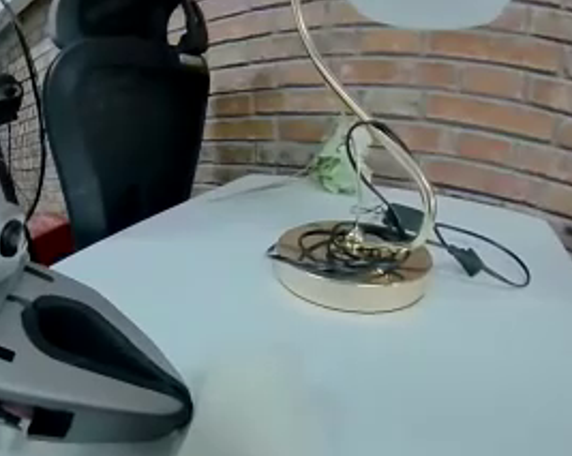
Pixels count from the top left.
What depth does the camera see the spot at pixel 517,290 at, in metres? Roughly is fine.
The spot at pixel 517,290 lies at roughly 0.32 metres from the camera.

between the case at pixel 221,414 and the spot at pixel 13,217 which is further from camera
Of the case at pixel 221,414 and the spot at pixel 13,217, the one sitting further away is the case at pixel 221,414.

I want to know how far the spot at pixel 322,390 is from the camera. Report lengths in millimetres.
The range from the camera to the spot at pixel 322,390 is 189 millimetres.

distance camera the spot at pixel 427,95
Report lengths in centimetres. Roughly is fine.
In camera coordinates, the spot at pixel 427,95 has a depth of 63 centimetres.

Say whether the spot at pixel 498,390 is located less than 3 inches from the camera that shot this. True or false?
false

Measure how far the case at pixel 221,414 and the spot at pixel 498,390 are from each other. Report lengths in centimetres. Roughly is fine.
Going straight from the case at pixel 221,414 to the spot at pixel 498,390 covers 19 centimetres.

